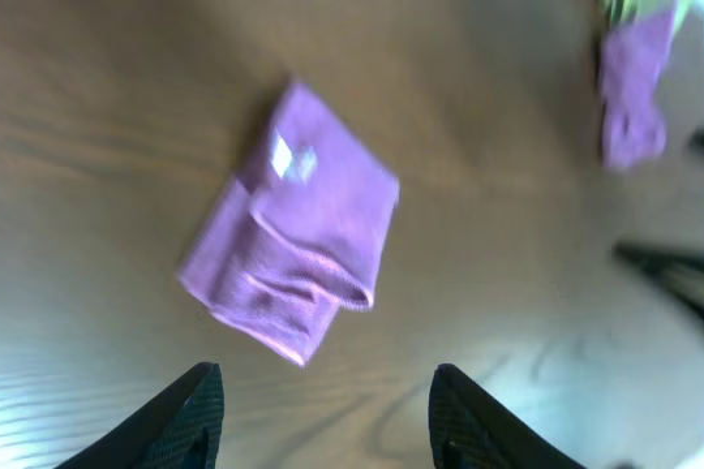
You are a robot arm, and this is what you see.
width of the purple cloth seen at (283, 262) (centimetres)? 13 cm.
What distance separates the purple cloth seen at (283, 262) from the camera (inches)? 11 in.
